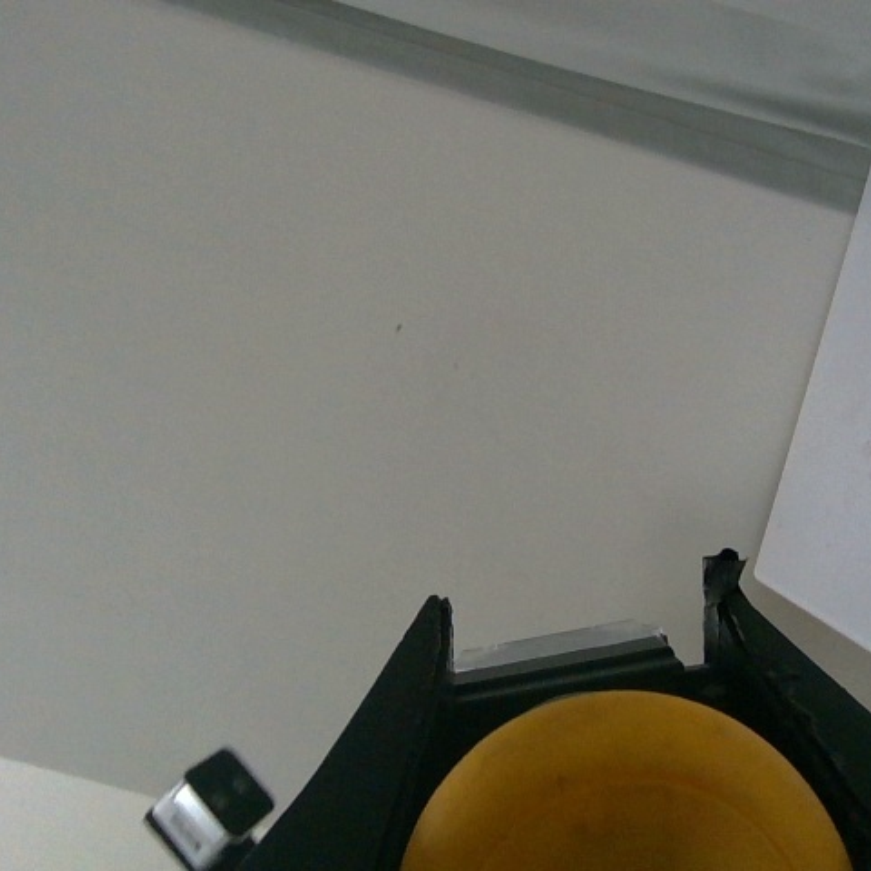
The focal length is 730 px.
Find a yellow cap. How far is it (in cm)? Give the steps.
Location: (621, 782)
Endpoints: (443, 781), (804, 781)
Apparent span = 804 − 443 = 361 px
True span ≈ 3.3 cm
Depth = focal length × true span ÷ apparent span = 730 × 3.3 ÷ 361 = 6.7 cm
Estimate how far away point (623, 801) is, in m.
0.061
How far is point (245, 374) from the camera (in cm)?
68.8
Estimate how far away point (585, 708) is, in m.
0.066
